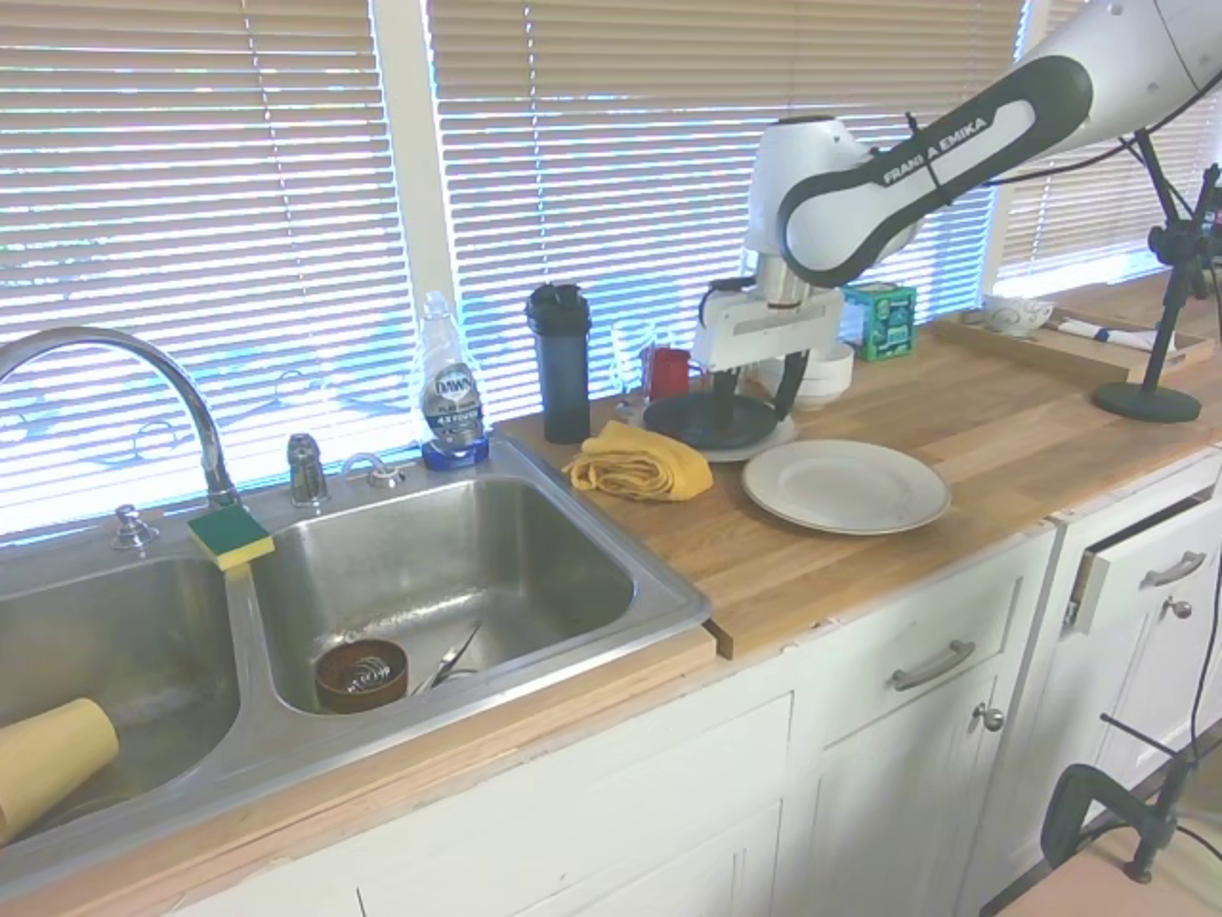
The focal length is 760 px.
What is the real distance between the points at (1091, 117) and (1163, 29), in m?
0.065
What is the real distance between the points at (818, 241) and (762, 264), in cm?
13.9
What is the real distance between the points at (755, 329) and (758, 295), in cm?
4.0
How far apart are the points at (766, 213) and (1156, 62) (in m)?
0.329
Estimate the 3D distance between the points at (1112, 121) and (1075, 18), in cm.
8.1
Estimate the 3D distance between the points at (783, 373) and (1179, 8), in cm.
49.0
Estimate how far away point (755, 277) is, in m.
0.807
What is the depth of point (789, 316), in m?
0.857
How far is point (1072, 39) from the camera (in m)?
0.551
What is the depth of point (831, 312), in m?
0.887
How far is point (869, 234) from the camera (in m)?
0.641
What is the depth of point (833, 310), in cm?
88.6
